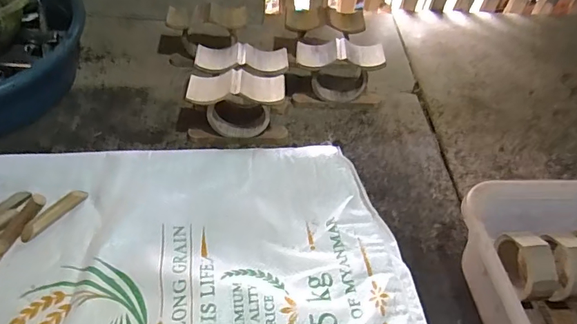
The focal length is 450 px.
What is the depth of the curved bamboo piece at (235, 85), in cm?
55.1
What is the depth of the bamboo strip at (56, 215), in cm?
49.6
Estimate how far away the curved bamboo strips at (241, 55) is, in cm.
59.4
